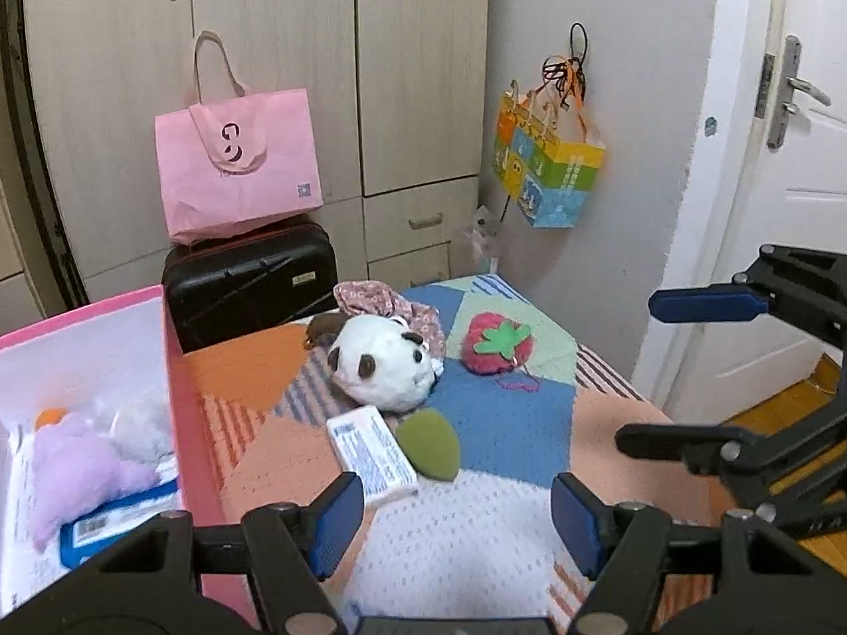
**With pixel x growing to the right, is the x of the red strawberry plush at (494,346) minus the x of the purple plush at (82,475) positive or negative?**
positive

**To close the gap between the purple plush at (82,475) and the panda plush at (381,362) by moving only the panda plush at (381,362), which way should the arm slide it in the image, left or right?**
left

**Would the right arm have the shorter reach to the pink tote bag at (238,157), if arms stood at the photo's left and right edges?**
no

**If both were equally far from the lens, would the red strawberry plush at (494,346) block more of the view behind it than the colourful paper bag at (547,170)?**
no

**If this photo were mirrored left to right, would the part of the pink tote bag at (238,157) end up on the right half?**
yes

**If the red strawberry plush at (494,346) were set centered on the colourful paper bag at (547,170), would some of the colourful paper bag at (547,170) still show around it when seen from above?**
yes

